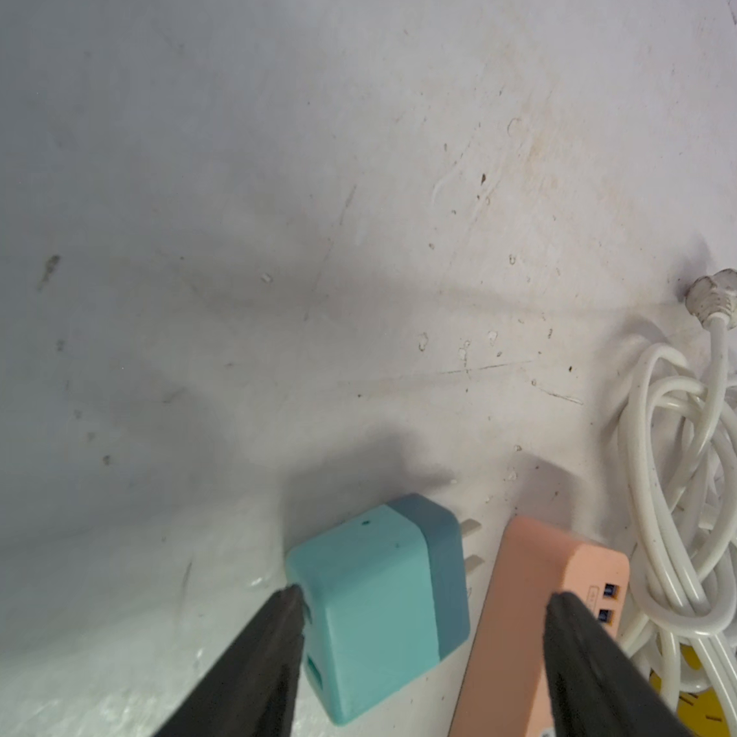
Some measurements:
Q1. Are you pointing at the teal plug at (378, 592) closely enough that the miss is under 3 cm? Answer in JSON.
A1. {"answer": true}

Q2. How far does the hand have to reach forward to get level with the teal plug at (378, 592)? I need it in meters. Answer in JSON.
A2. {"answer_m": 0.015}

